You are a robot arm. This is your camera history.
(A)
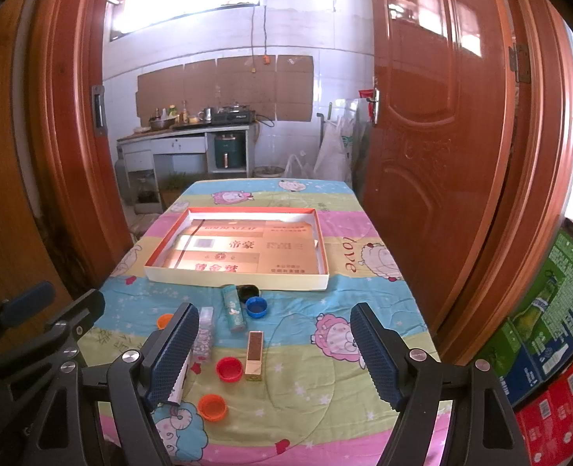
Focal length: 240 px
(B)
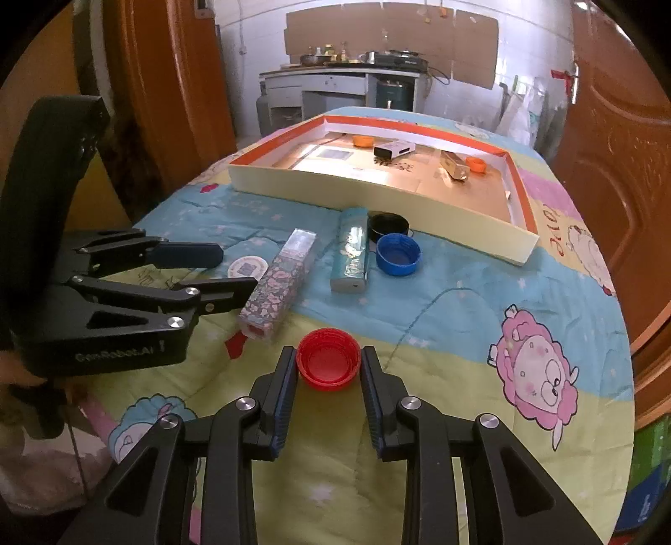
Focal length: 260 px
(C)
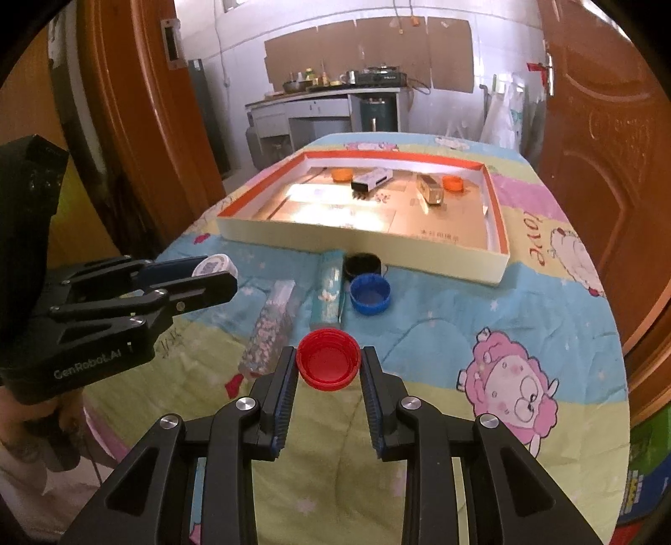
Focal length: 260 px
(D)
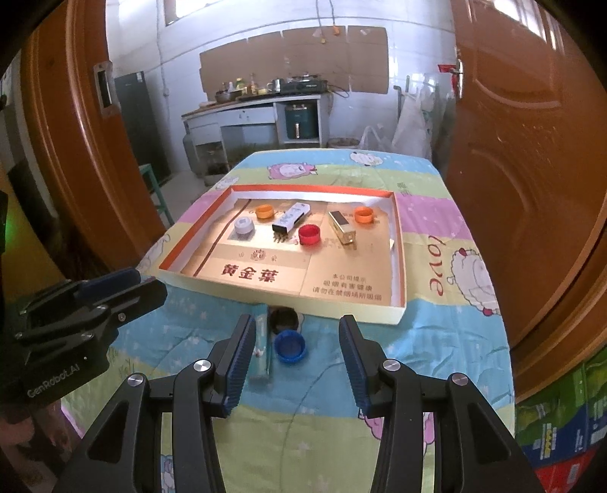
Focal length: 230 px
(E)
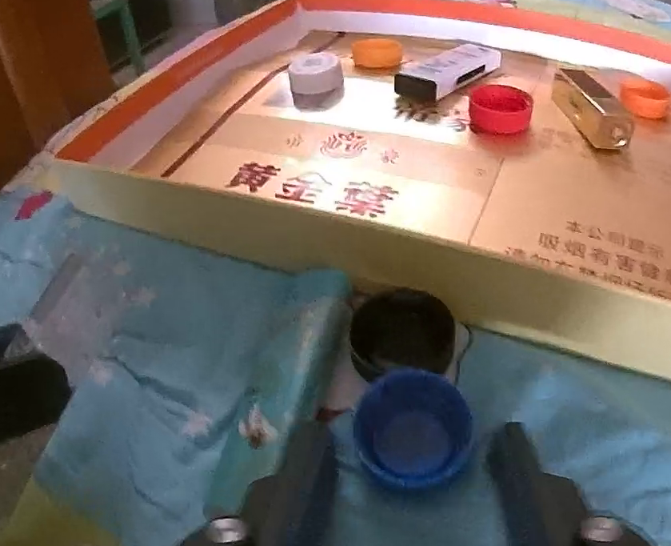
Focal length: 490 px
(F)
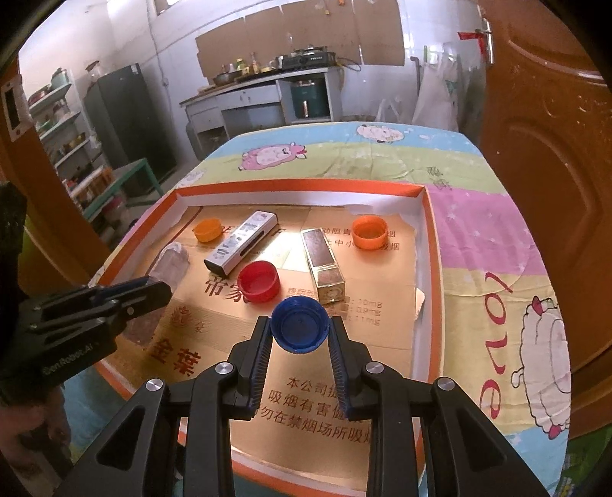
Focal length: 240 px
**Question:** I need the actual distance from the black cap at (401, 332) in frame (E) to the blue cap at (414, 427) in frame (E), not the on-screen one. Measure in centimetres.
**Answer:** 2.9 cm

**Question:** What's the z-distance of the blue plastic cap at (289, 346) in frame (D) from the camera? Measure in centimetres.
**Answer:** 21.4 cm

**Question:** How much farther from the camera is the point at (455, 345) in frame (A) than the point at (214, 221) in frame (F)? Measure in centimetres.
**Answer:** 29.4 cm

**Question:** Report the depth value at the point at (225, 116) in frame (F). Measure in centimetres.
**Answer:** 149.2 cm

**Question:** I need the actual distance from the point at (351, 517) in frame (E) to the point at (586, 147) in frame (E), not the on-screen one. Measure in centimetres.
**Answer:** 18.6 cm

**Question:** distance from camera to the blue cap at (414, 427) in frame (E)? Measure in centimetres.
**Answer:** 12.2 cm

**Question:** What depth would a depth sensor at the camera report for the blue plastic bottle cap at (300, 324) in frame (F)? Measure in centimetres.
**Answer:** 12.3 cm

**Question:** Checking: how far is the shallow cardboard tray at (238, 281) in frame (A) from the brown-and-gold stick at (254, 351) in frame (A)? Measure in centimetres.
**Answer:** 12.8 cm

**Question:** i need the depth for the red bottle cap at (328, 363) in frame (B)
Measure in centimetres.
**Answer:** 12.0 cm

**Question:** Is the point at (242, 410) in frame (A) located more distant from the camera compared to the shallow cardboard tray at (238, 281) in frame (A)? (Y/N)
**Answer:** N

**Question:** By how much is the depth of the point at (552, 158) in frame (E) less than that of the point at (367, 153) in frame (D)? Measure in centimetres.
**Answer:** 39.6 cm

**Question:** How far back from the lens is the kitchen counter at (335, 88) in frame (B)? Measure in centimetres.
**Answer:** 138.3 cm

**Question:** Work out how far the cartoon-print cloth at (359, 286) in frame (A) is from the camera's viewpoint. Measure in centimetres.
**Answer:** 37.4 cm

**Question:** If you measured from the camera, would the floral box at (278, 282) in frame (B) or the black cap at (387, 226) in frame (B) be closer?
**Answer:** The floral box

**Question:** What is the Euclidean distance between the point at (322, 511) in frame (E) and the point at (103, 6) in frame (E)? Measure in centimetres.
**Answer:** 163.6 cm

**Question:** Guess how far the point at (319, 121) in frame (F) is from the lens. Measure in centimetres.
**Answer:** 140.5 cm

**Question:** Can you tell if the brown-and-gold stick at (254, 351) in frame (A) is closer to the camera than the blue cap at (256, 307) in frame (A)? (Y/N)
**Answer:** Y

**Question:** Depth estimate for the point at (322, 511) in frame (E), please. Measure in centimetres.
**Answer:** 9.9 cm

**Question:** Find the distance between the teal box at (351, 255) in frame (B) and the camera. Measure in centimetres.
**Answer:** 17.0 cm

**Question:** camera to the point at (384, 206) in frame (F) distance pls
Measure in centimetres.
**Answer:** 20.6 cm

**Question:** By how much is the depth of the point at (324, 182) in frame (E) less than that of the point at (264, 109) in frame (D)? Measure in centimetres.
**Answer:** 123.9 cm

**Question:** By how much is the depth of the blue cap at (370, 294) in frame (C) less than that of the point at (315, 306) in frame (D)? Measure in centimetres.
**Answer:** 3.3 cm

